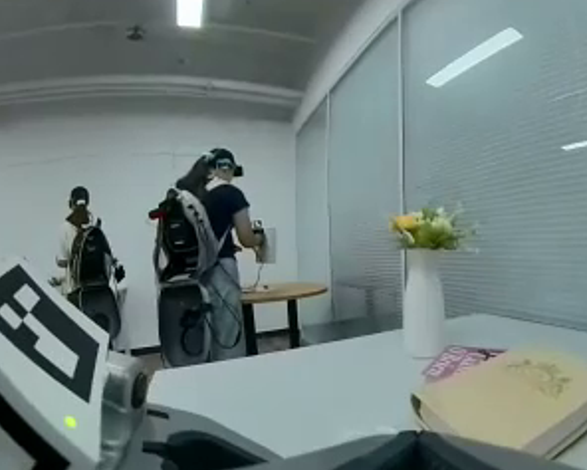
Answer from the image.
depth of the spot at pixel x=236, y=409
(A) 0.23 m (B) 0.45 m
(B)
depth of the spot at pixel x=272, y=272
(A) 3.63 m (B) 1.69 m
(A)
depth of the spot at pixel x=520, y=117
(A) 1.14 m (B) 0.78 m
(B)
